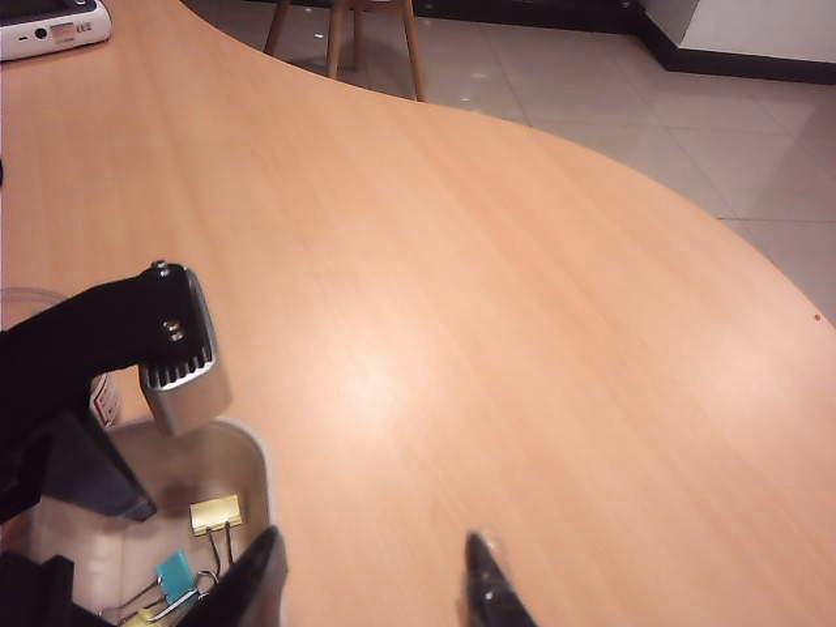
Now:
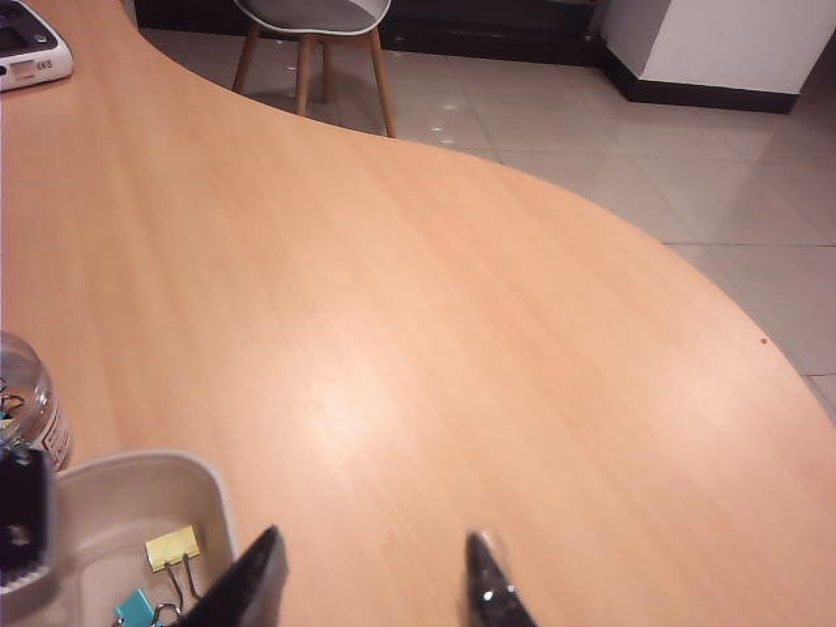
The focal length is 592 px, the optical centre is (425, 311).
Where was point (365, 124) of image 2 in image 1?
[395, 93]
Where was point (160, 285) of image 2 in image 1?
[203, 250]
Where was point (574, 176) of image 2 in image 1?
[608, 148]
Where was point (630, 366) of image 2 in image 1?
[679, 340]
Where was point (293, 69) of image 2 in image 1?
[323, 37]
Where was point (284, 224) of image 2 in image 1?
[324, 190]
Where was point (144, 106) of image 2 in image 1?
[182, 70]
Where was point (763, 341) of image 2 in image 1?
[816, 318]
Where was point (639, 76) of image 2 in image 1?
[678, 44]
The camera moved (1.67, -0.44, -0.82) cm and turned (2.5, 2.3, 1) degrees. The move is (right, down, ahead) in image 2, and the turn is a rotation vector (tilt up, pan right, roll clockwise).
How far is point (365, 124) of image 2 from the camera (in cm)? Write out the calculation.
Same point in image 1: (395, 93)
Lens distortion: small
With the camera's turn undone = (395, 93) rotated by (-2.5, -2.3, -1) degrees = (368, 122)
Parallax in x = 368 - 365 = 3 px, too small to triangulate
Estimated depth ≈ 243.1 cm
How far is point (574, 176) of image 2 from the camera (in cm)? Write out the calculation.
Same point in image 1: (608, 148)
Lens distortion: small
With the camera's turn undone = (608, 148) rotated by (-2.5, -2.3, -1) degrees = (578, 174)
Parallax in x = 578 - 574 = 4 px, too small to triangulate
Estimated depth ≈ 235.6 cm
